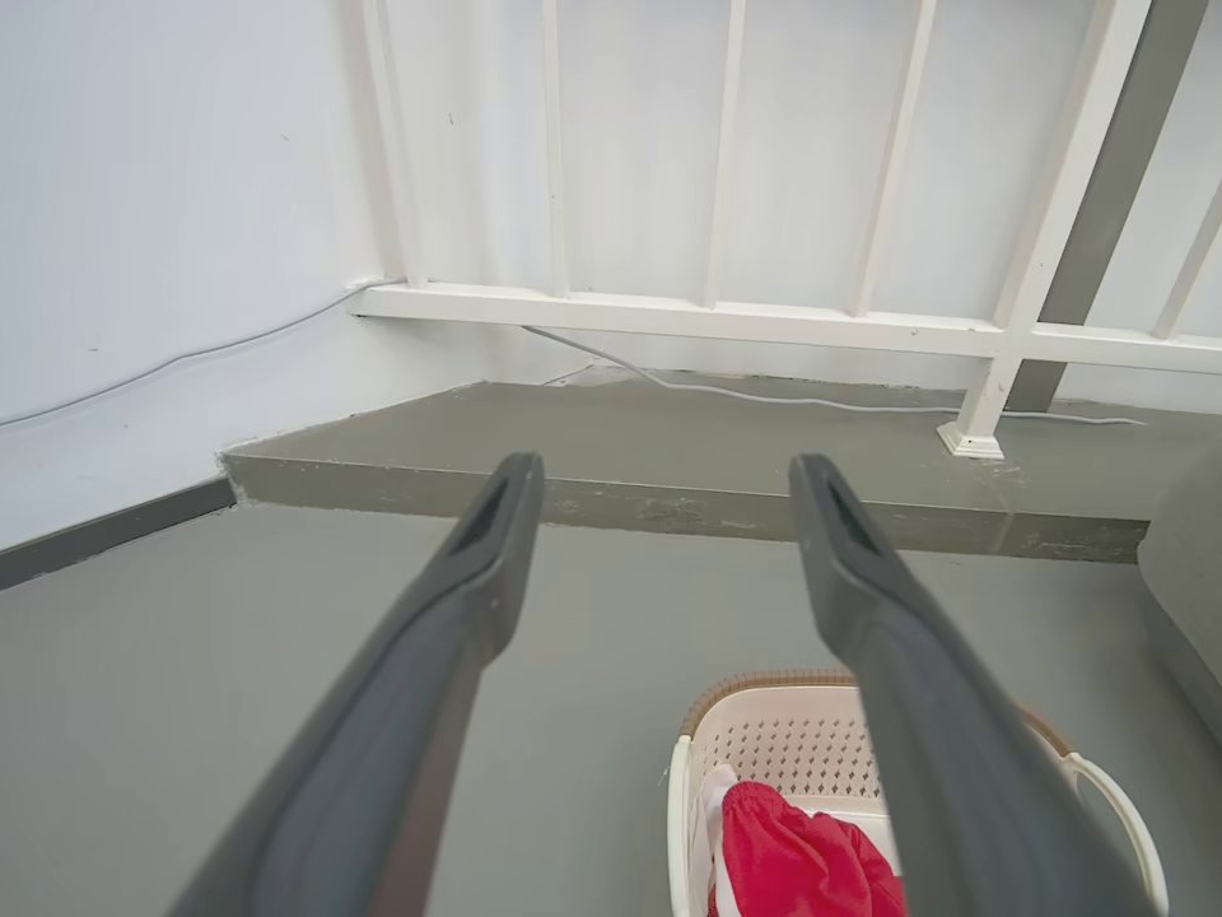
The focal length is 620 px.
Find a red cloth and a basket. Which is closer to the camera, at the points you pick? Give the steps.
Red cloth: at (806, 867), depth ≈ 39.9 cm
Basket: at (778, 721), depth ≈ 49.8 cm
Depths: 39.9 < 49.8
Answer: red cloth
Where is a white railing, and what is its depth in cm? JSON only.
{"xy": [1010, 339], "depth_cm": 80.0}
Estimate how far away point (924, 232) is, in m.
0.981
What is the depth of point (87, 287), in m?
0.637
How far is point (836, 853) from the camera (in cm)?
40.1
